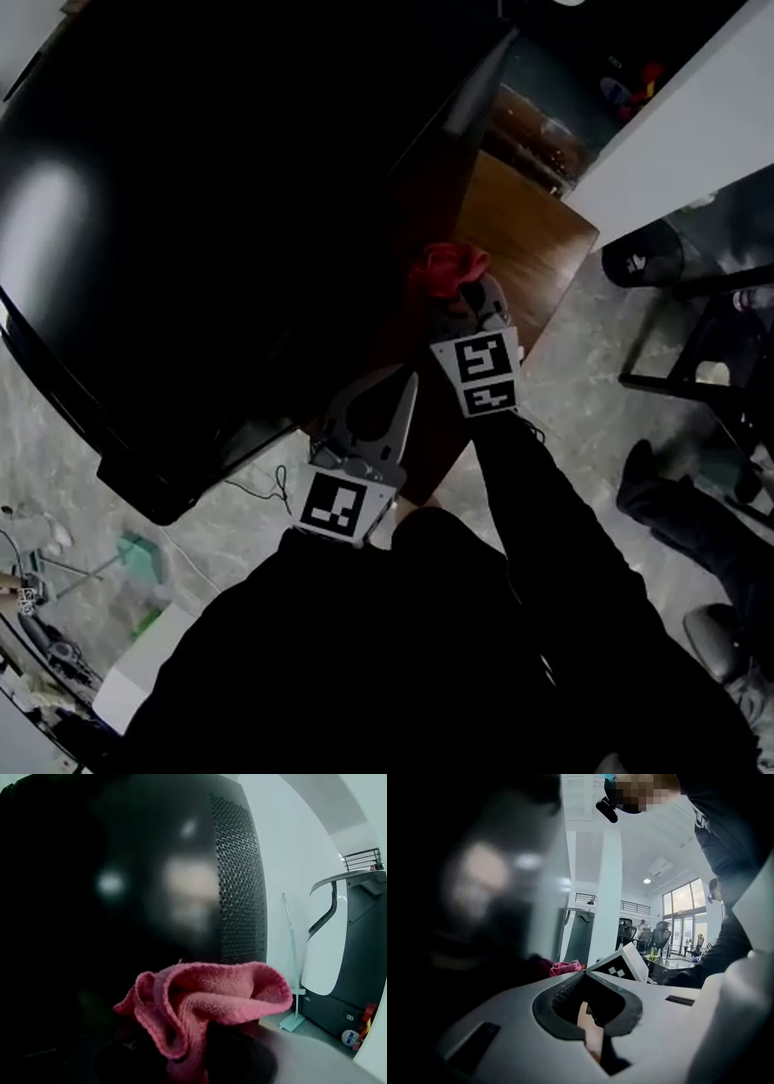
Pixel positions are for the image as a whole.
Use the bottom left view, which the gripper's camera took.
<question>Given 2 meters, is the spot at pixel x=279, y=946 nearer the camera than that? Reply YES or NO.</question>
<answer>YES</answer>
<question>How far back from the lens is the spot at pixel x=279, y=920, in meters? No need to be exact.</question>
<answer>The depth is 1.00 meters.</answer>
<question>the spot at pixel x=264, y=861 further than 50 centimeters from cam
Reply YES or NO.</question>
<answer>YES</answer>
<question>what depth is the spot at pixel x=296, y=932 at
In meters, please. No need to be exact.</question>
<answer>Maybe 1.00 meters.</answer>
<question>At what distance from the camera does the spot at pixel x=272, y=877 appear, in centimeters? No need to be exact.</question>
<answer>The spot at pixel x=272, y=877 sits about 101 centimeters away.</answer>
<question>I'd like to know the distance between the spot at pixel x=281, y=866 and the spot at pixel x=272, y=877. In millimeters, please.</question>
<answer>About 209 millimeters.</answer>
